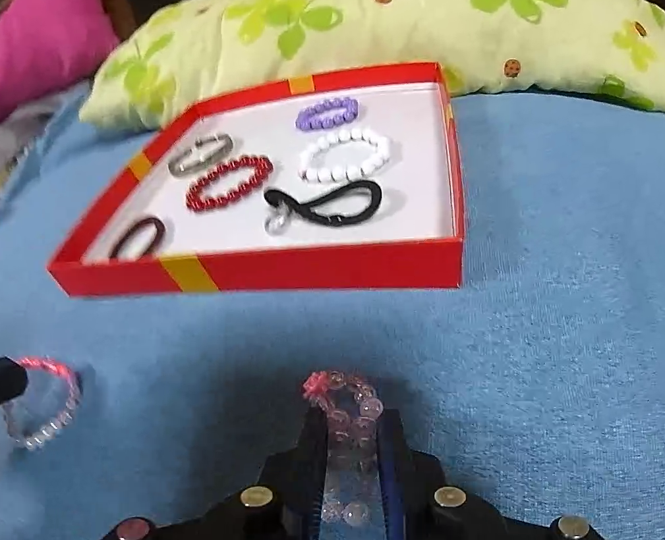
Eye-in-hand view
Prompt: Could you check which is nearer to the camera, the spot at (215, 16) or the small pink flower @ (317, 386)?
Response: The small pink flower @ (317, 386).

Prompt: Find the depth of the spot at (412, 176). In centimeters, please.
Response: 25.1 cm.

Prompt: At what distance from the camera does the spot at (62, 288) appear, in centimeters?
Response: 24.3 cm.

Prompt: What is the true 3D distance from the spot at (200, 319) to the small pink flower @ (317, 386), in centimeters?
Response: 9.3 cm.

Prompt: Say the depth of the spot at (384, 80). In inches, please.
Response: 14.3 in.

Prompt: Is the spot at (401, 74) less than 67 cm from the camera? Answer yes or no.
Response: Yes.

